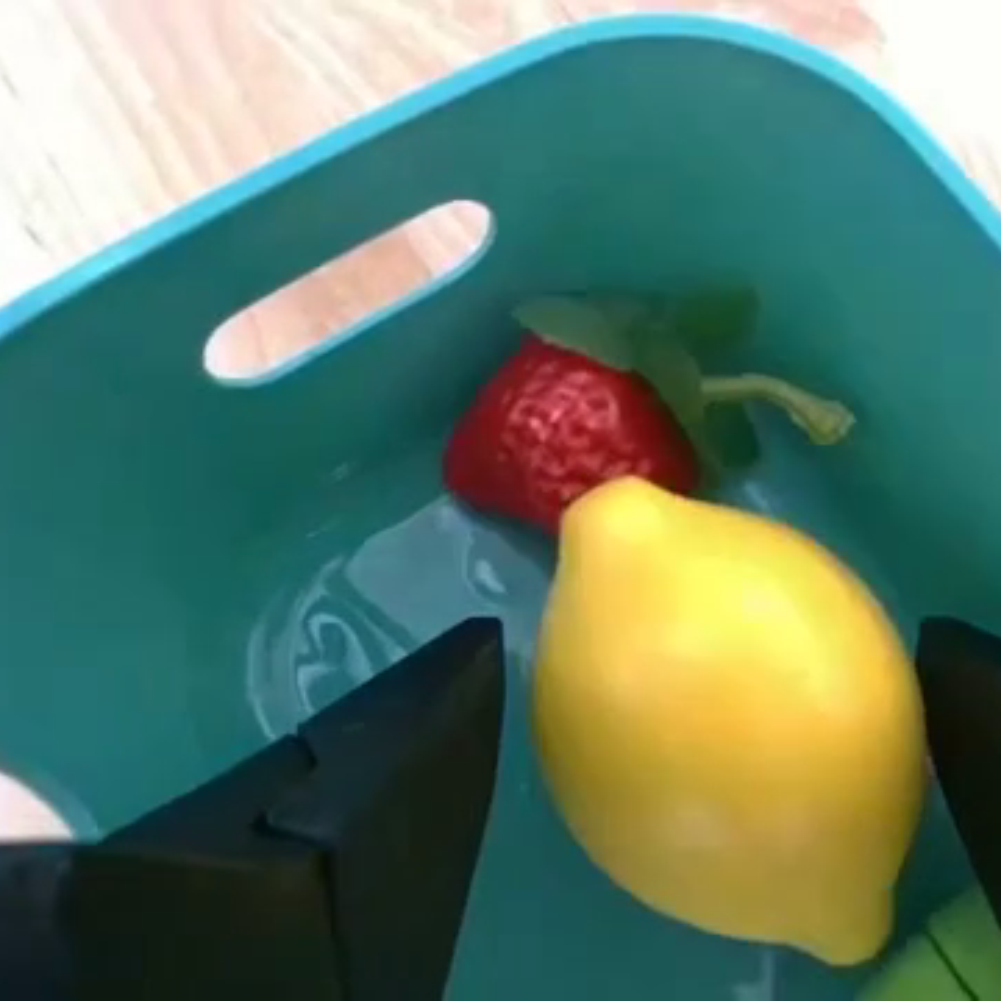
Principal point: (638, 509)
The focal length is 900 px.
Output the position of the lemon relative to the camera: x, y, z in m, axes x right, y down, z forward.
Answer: (0.008, 0.020, 0.092)
